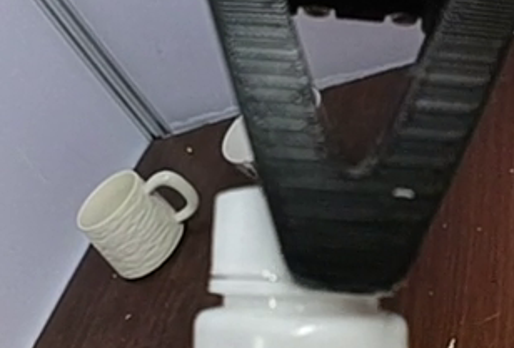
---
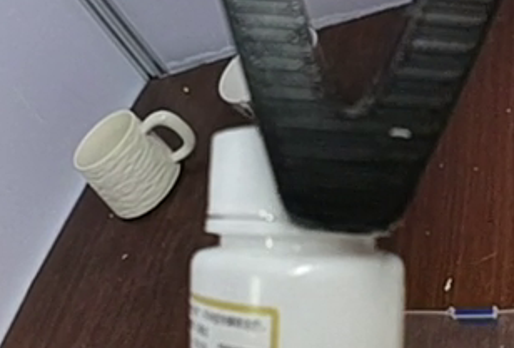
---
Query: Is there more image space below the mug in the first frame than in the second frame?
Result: no
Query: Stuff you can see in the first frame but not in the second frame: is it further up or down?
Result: up
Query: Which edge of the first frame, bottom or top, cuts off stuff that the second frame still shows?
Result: bottom
